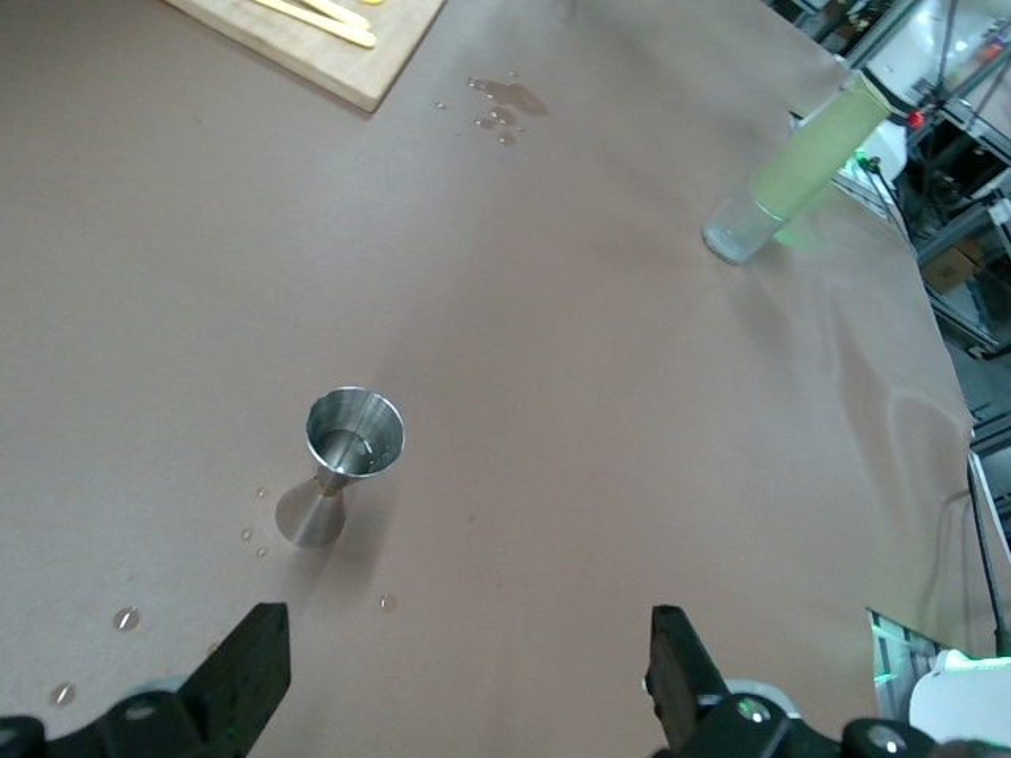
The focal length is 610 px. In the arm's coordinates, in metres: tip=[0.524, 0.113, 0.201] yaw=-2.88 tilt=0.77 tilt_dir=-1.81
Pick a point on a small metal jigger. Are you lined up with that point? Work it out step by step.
Small metal jigger: at (353, 427)
Where the gripper would land if it went straight down: (327, 697)
Error right in the picture ≈ -0.020 m (as if seen from straight overhead; perspective puts the point's pixel right of the landing spot)
Error up in the picture ≈ 0.114 m
Picture right, in the arm's axes = (cos(yaw), sin(yaw)) = (cos(-2.88), sin(-2.88)) = (-0.966, -0.259)
Picture up, in the arm's axes = (-sin(yaw), cos(yaw)) = (0.259, -0.966)
Move = error right × picture right + error up × picture up = -0.020 × (-0.966, -0.259) + 0.114 × (0.259, -0.966) = (0.049, -0.105) m
Goal = tip + move = (0.524, 0.113) + (0.049, -0.105) = (0.573, 0.008) m
Distance to move = √(0.049² + (-0.105)²) = 0.116 m
Lined up (within 0.02 m)? 0.116 ≥ 0.02, so no
